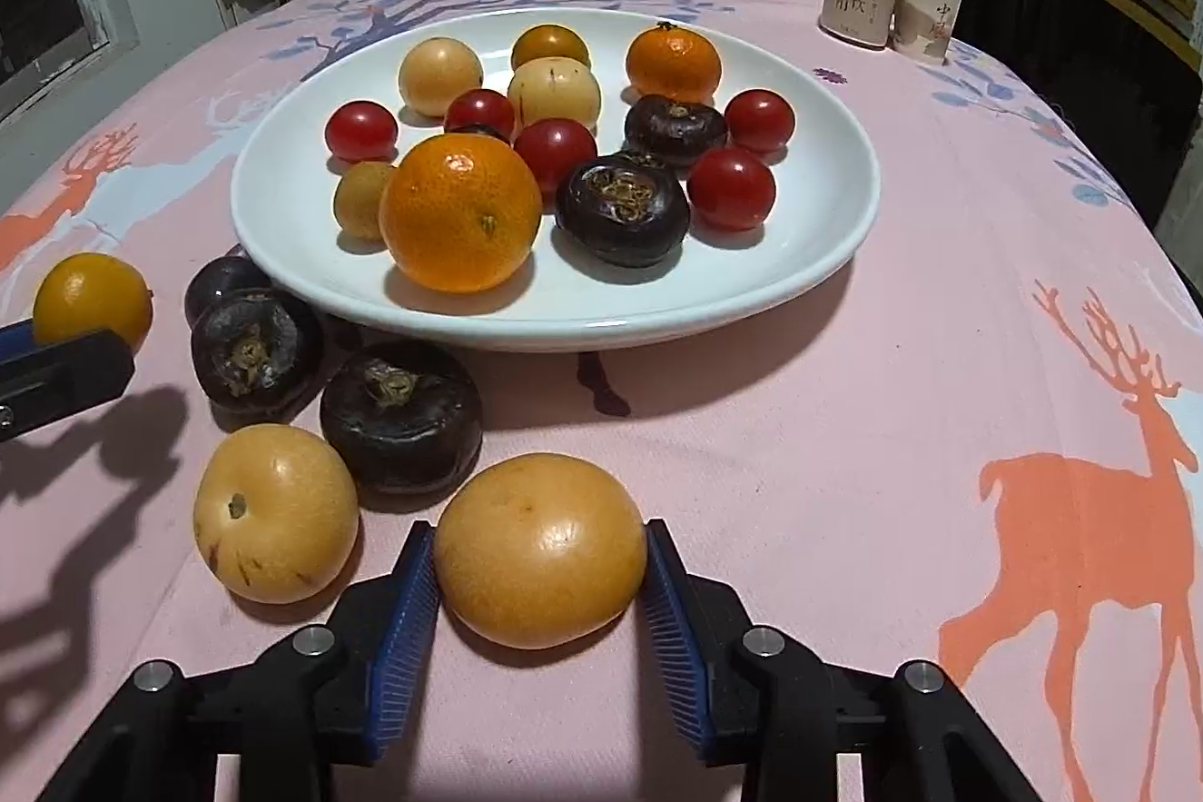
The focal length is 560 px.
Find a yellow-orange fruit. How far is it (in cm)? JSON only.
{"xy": [542, 550], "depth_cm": 10.0}
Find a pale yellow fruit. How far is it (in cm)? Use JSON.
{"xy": [277, 512], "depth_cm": 10.5}
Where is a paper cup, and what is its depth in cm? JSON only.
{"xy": [927, 13], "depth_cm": 31.4}
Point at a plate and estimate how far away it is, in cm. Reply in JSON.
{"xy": [829, 247], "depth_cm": 14.4}
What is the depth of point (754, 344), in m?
0.164
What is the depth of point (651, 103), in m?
0.203
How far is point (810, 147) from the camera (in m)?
0.204
